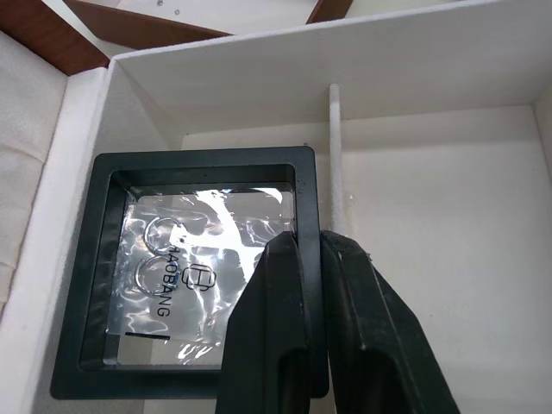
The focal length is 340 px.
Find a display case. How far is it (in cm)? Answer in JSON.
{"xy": [194, 268], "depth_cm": 10.1}
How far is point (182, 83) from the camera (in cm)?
13.7
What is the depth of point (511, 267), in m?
0.12
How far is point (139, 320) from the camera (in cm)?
9.6
